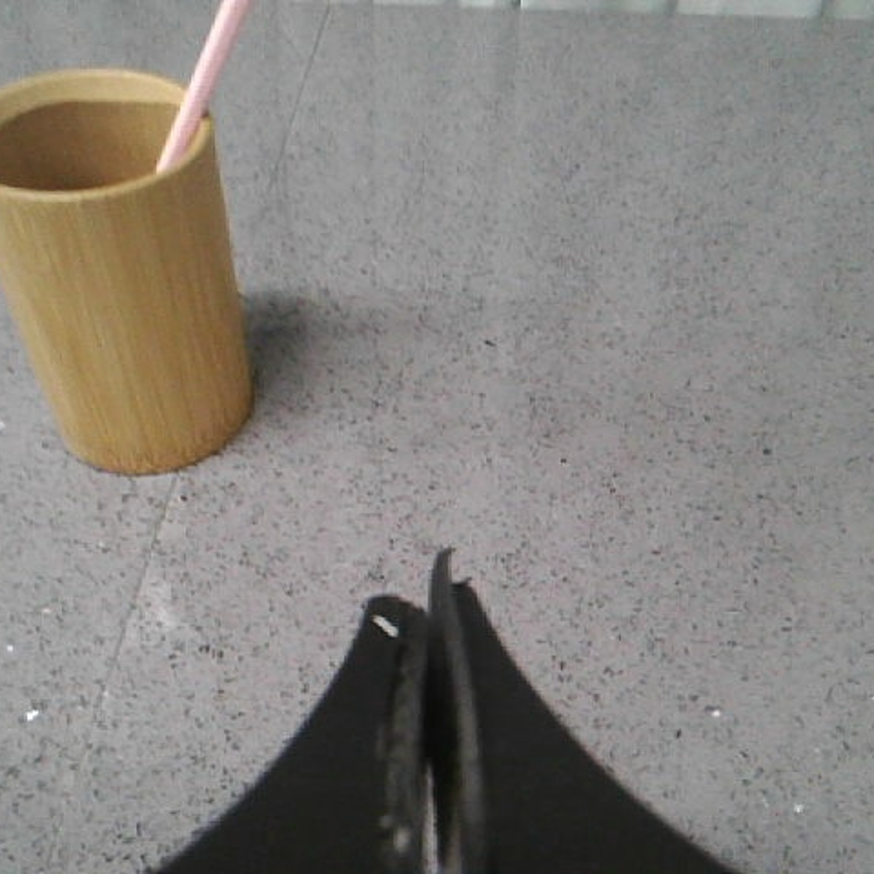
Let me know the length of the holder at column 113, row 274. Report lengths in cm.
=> 15.0
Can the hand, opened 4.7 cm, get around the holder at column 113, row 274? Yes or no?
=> no
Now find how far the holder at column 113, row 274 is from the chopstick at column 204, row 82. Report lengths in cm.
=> 6.8
